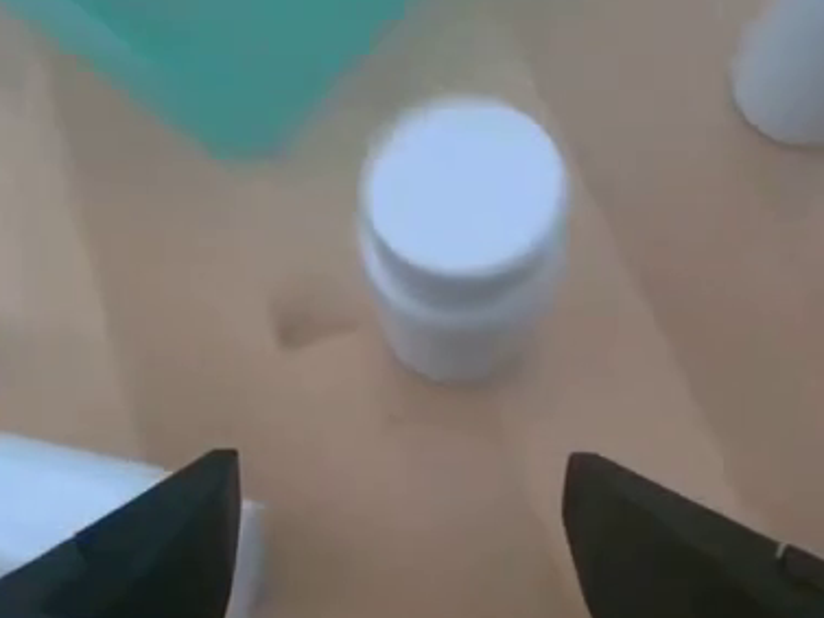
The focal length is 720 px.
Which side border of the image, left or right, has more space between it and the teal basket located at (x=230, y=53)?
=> right
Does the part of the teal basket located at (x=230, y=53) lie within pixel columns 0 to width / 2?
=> yes
